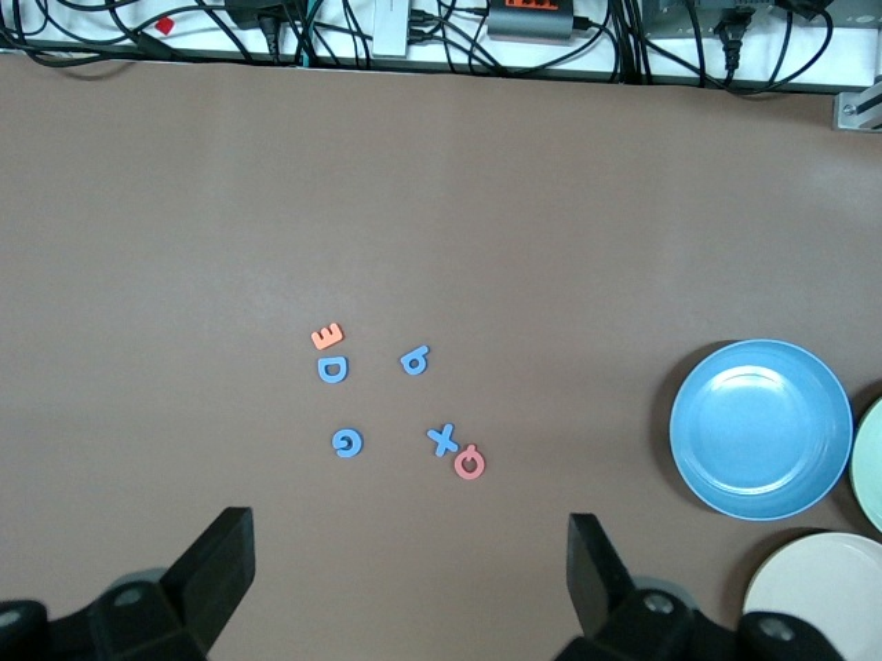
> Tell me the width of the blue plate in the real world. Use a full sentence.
The breadth of the blue plate is about 19.4 centimetres.
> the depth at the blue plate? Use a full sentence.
The z-distance from the camera to the blue plate is 59.4 centimetres.
